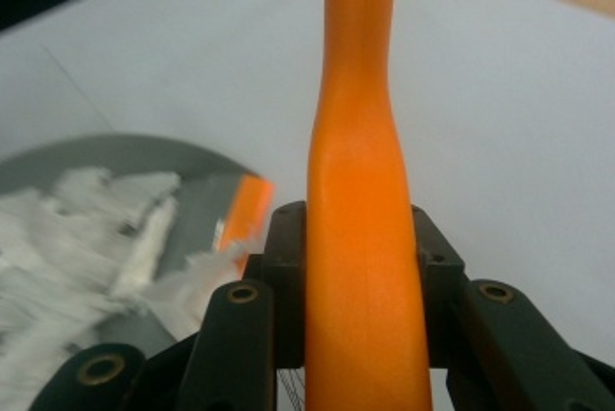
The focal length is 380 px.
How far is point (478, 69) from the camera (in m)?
0.243
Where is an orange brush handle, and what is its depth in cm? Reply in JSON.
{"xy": [367, 357], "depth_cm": 6.9}
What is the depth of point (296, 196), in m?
0.206
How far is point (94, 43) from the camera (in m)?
0.301
